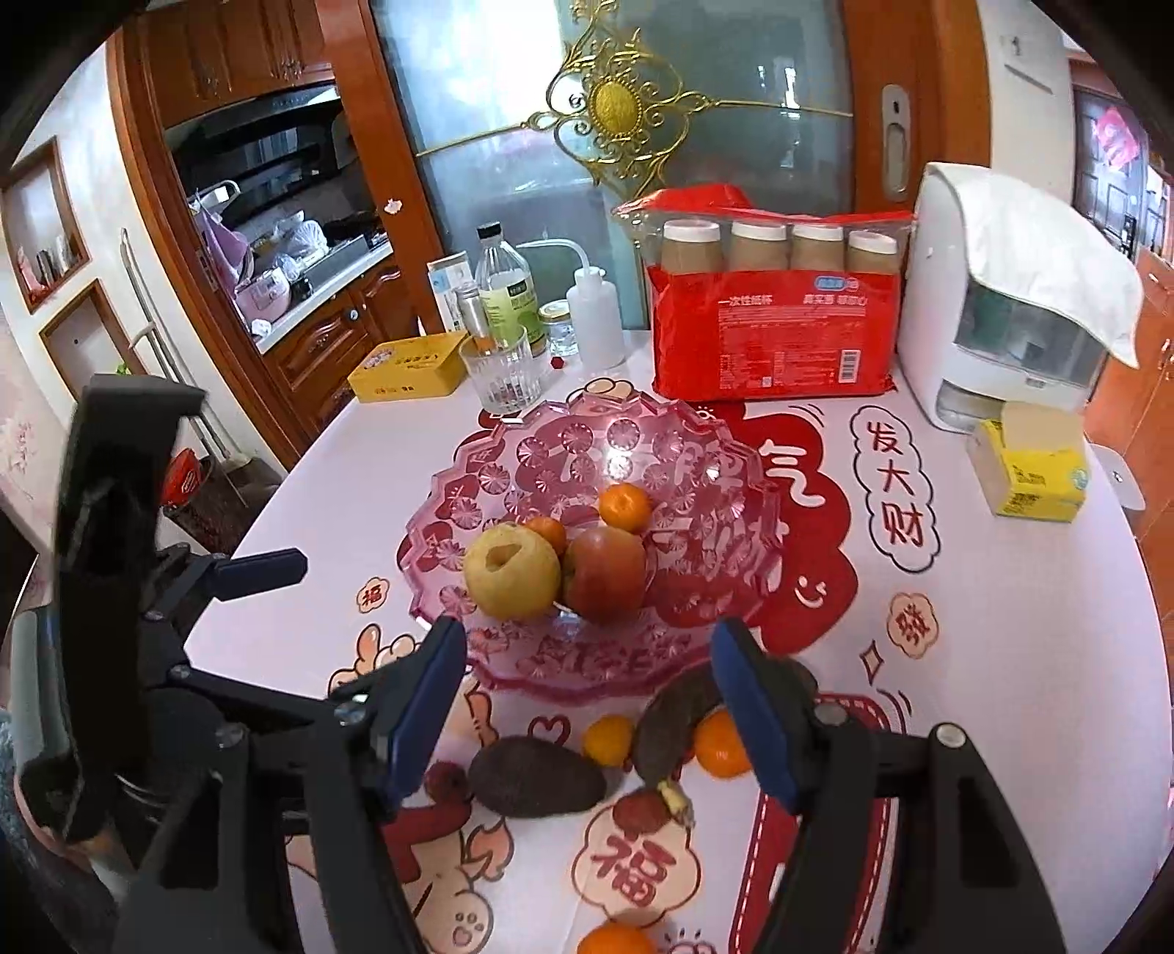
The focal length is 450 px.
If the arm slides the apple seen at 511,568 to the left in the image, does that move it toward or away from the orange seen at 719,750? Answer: away from
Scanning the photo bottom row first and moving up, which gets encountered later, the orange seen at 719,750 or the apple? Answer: the apple
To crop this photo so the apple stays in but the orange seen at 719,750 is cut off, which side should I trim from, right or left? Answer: right
